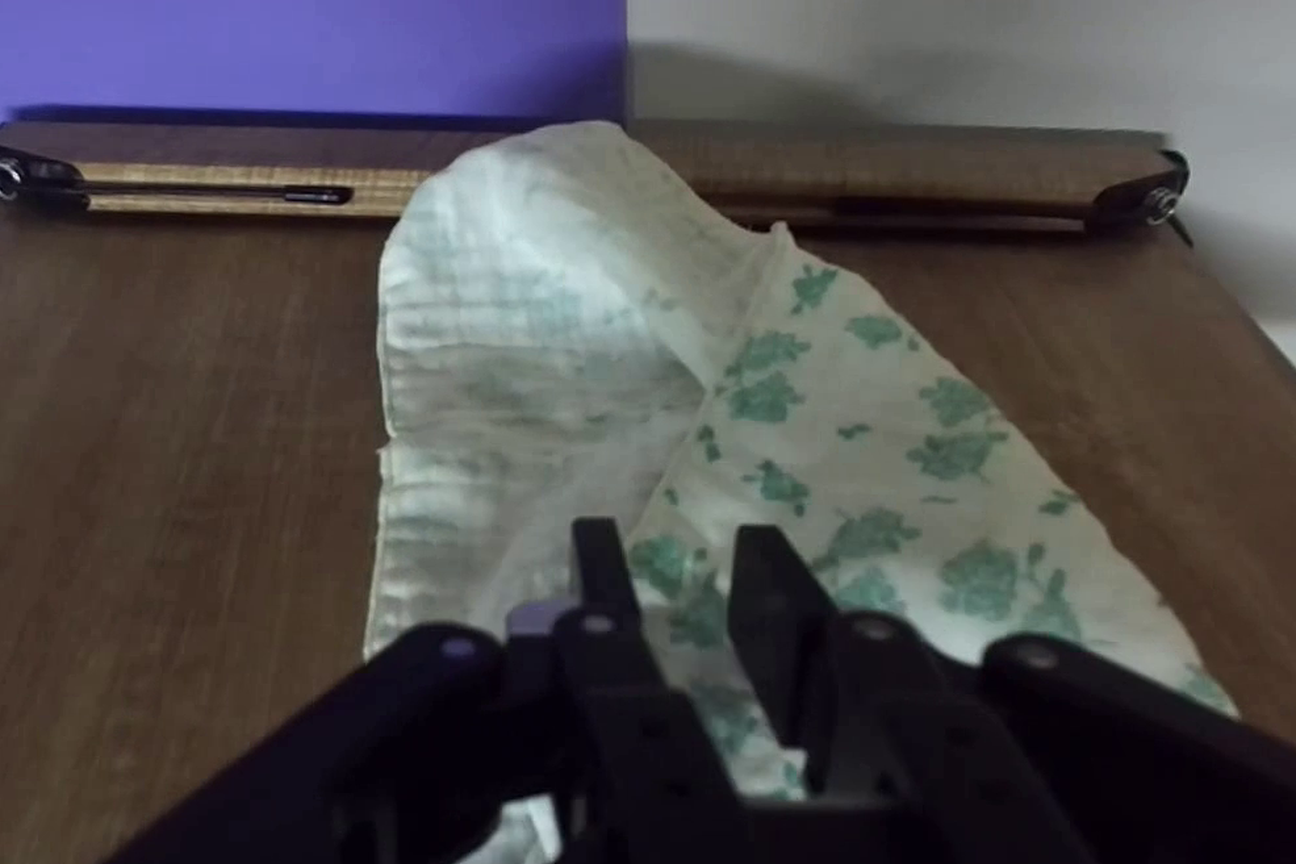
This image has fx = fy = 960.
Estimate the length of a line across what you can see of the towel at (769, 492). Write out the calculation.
True span ≈ 19.1 cm
Edge pixels: (379, 347), (1195, 652)
Span in pixels = √((1195 − 379)² + (652 − 347)²) = 871 px
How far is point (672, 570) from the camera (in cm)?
18.7
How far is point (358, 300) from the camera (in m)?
0.29
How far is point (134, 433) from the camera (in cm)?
24.4
